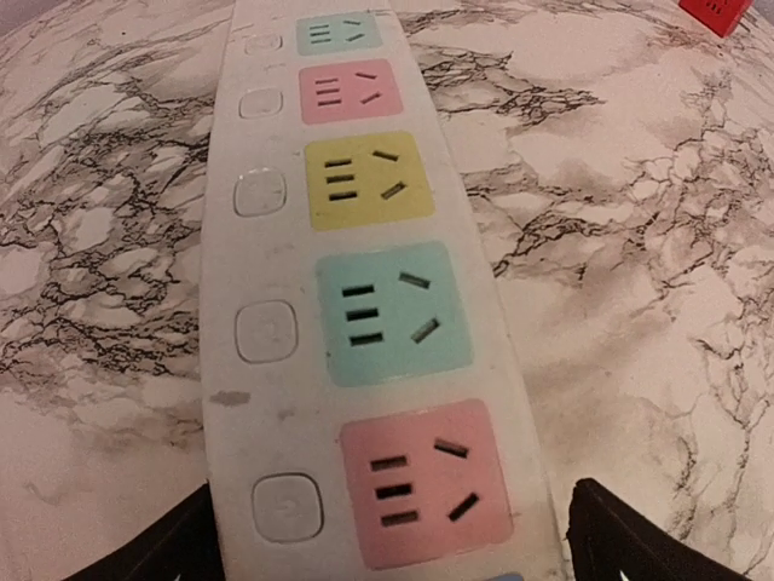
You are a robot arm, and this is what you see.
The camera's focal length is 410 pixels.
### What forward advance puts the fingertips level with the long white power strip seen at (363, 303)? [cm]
2.5

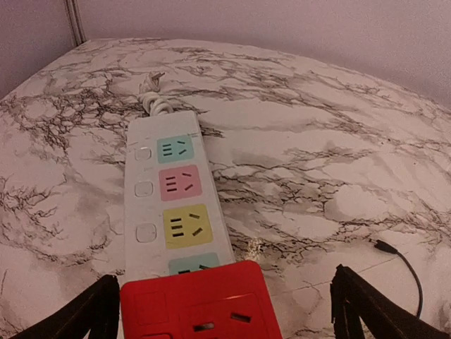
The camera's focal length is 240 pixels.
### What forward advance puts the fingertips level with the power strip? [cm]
9.3

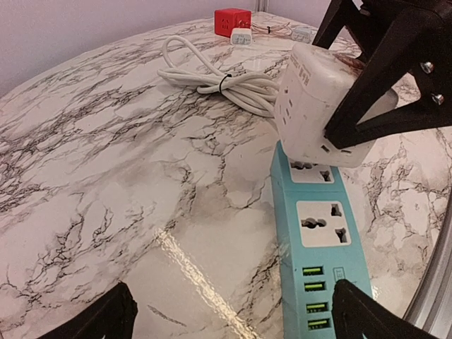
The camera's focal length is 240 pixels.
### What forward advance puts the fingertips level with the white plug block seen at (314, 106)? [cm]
5.1

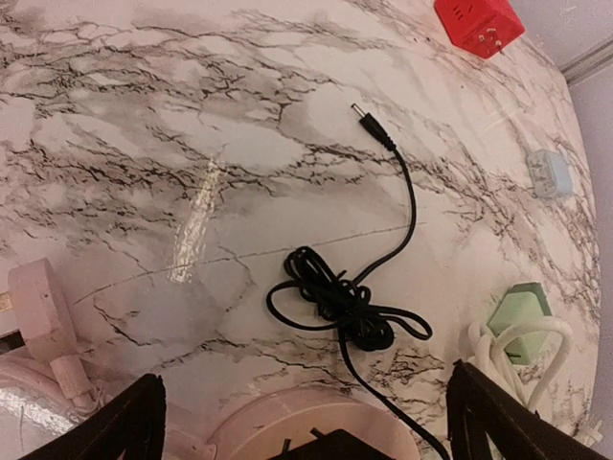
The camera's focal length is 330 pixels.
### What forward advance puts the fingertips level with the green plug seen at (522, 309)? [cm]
7.2

